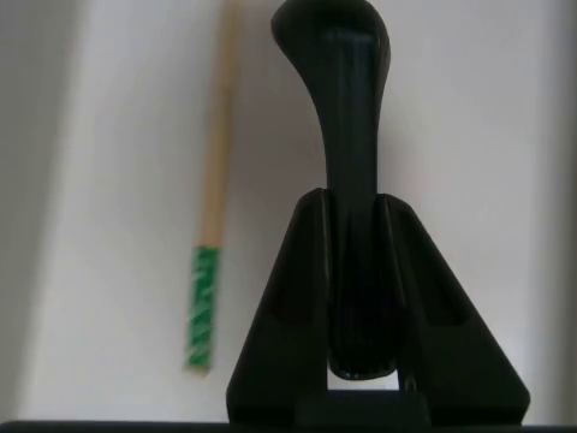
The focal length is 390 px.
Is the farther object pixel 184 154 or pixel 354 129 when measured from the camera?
pixel 184 154

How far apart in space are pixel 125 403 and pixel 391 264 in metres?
0.215

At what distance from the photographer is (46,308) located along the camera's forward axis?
248mm

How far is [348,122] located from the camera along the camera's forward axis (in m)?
0.124

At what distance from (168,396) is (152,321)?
0.150ft

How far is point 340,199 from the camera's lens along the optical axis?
0.413 ft

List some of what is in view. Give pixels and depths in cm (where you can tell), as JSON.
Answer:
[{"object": "utensil", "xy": [345, 132], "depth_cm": 12.6}, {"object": "chopsticks", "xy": [216, 217]}]

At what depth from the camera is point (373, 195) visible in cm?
12.5

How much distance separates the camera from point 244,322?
0.810 feet

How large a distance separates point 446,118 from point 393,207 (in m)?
0.165

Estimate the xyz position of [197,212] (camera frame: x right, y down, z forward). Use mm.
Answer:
(-57, -3, 259)

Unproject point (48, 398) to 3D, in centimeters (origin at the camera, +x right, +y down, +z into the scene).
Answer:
(-14.0, 10.8, 24.5)

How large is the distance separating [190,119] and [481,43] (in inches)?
7.84

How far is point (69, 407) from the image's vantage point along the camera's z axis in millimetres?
244

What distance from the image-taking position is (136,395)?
0.805 feet

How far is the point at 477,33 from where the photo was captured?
25.0cm

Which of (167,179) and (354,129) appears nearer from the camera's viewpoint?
(354,129)
